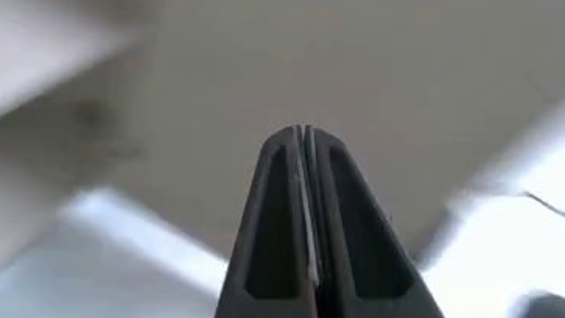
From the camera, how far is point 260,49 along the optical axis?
0.480 metres

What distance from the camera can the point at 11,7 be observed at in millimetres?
473

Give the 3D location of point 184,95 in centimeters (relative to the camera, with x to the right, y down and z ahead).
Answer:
(-10.4, -6.7, 53.7)

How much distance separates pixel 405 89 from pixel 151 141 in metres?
0.293

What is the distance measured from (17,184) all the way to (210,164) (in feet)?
0.886

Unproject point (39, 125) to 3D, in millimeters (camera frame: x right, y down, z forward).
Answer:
(-313, -43, 647)

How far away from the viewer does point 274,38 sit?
1.539 feet

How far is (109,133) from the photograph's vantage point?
608mm

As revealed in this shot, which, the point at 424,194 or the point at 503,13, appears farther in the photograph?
the point at 424,194

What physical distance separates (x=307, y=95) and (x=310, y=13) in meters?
0.087

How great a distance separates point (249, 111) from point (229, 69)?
5.1 centimetres

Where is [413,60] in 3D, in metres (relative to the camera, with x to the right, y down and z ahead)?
(0.116, -0.088, 0.456)

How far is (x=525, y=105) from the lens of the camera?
1.519 ft

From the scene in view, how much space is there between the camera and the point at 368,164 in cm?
54.0

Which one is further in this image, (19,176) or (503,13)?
(19,176)

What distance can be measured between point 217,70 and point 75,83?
0.608ft

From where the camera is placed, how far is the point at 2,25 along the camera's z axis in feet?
1.492

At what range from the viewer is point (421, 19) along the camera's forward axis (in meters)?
0.430

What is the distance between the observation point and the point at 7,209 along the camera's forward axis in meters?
0.627

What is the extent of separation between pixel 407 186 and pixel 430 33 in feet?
0.583
